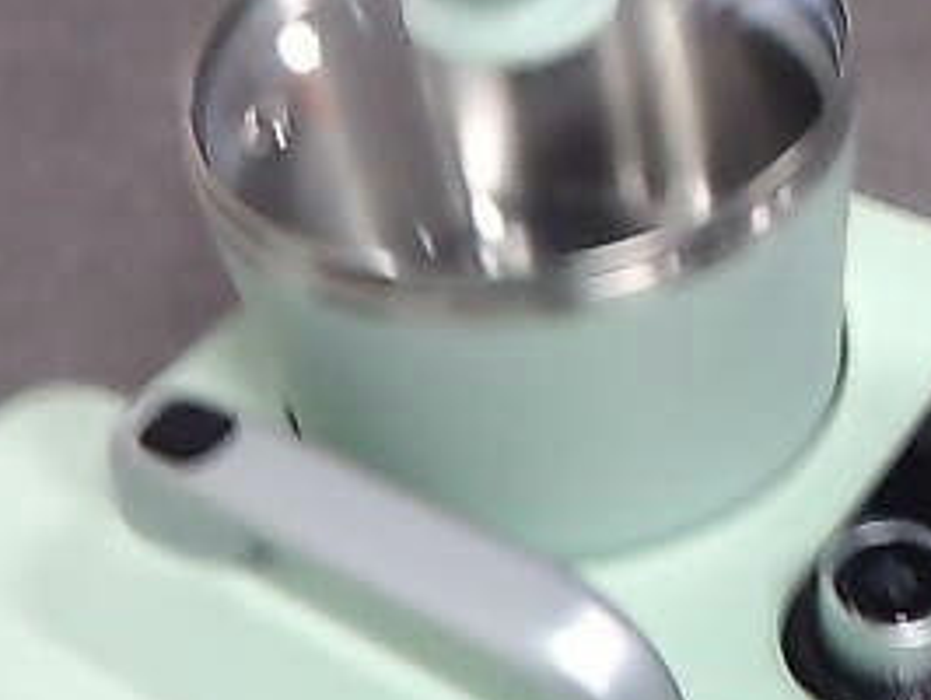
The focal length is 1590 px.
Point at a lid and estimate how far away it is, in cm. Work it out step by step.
Location: (547, 54)
Edge pixels: (190, 107), (845, 44)
Size in the image = √((845 - 190)² + (107 - 44)²) = 658 px
Actual size ≈ 15.4 cm
Depth = focal length × actual size / size in the image = 1590 × 15.4 / 658 = 37.2 cm
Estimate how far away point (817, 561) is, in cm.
38.2
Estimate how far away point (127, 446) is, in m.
0.332
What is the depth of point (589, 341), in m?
0.332
